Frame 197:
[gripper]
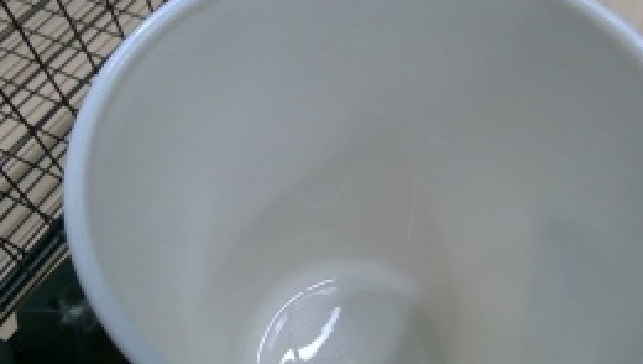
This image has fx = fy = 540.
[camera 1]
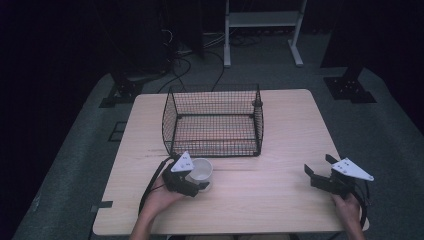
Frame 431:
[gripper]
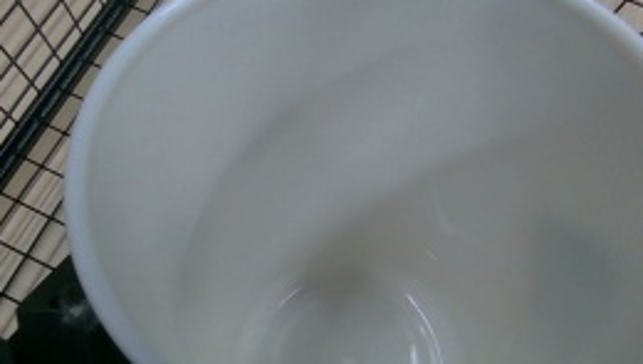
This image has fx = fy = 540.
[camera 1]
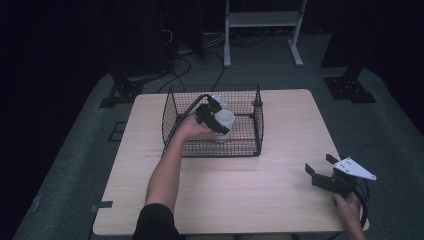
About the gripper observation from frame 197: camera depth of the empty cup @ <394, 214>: 4.2 in
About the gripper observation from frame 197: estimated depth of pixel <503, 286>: 3.5 in
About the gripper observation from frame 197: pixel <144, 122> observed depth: 2.4 in
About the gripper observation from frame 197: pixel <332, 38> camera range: 3.0 in
